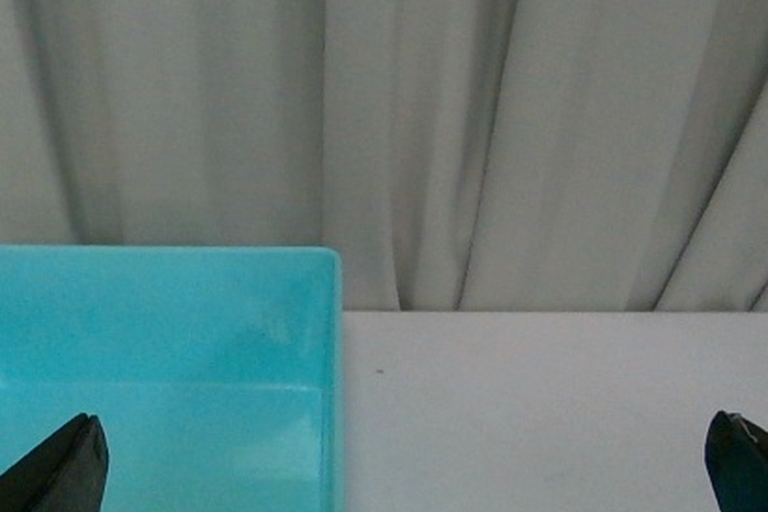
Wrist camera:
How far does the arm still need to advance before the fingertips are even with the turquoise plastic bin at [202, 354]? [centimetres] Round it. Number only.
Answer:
31
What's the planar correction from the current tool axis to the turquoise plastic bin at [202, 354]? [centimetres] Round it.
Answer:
9 left and 22 down
